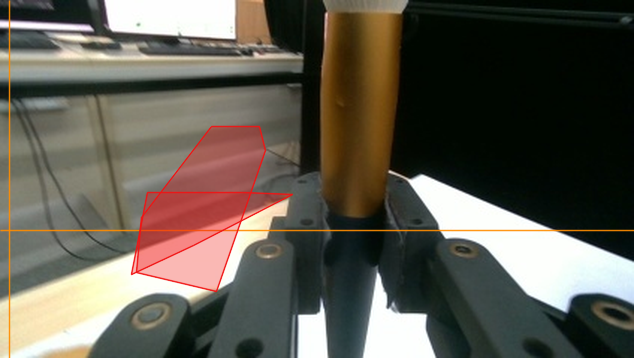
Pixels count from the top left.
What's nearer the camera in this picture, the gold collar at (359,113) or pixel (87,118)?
The gold collar at (359,113).

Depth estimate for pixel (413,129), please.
116.2 cm.

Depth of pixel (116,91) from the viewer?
82.8 cm.

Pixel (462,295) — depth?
5.7 cm.

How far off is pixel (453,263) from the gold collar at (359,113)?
3.9 cm.

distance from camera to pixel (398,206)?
8.3 cm.

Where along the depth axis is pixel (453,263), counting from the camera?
6.5 cm.

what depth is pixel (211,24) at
164.6 cm.

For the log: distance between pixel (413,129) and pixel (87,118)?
115.0 cm.

